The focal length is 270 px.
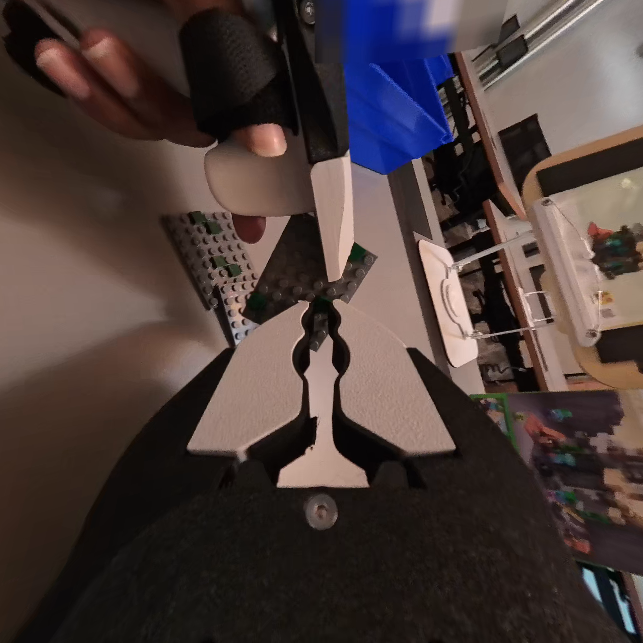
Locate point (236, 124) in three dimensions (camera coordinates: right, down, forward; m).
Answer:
(-0.028, -0.064, 0.088)

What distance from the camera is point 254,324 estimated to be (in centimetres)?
19.4

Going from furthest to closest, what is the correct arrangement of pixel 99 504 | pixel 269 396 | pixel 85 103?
pixel 85 103, pixel 269 396, pixel 99 504

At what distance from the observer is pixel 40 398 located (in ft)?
0.378

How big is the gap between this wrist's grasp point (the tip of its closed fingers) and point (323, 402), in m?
0.112

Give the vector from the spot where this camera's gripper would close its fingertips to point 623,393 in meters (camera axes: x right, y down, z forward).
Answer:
(0.367, 0.096, 0.184)

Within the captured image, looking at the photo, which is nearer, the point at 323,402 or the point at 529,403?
the point at 323,402

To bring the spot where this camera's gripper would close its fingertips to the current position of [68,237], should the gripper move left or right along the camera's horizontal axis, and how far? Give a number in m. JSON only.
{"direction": "left", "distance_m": 0.126}

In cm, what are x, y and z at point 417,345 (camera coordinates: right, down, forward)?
(13.2, 3.3, 37.2)

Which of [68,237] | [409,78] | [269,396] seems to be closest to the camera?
[269,396]

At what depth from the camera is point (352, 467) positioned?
23.1 centimetres

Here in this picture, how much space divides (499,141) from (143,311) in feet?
8.359

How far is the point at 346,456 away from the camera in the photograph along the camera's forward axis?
76mm

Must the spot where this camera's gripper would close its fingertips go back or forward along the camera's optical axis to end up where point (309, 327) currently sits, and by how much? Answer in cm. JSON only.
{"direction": "back", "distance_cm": 2.0}

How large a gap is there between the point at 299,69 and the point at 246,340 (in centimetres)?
8.9

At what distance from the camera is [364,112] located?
10.53 inches

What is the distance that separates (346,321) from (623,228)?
47.2cm

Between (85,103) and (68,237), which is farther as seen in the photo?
(68,237)

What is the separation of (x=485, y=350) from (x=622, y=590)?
6.460 feet

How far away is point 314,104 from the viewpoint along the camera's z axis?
3.49 inches

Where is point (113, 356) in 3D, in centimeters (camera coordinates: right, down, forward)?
(-10.5, 1.8, 13.6)

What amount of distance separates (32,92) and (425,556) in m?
0.247

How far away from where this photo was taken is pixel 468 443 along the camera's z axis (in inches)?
2.56

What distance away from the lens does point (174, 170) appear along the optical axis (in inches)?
7.24

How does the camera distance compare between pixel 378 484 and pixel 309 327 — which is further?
pixel 309 327

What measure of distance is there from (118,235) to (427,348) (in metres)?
0.371

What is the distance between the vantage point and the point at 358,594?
40 mm
